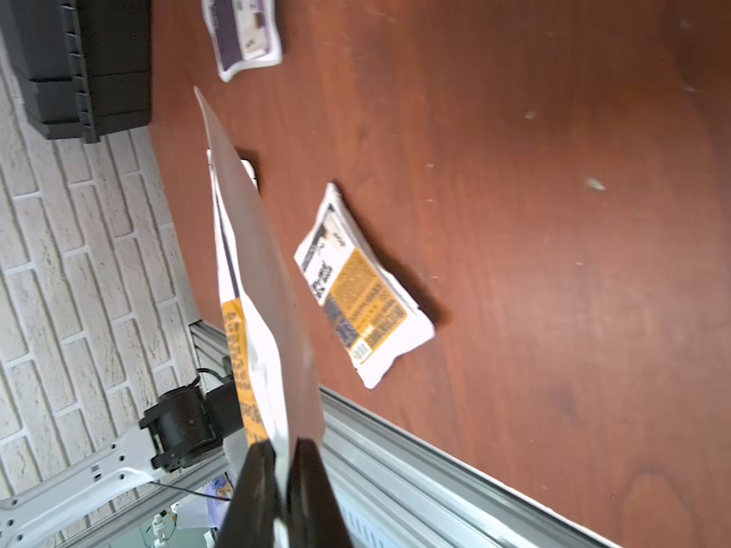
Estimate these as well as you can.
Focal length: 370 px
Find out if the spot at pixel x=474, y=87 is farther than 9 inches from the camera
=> No
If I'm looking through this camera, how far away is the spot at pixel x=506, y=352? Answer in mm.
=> ~218 millimetres
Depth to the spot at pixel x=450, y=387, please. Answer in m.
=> ~0.256 metres
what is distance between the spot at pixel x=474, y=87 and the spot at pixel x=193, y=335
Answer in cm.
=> ~75.5 centimetres
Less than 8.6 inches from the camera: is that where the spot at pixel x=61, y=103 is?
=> No
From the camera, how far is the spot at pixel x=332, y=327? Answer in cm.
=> ~33.5 centimetres
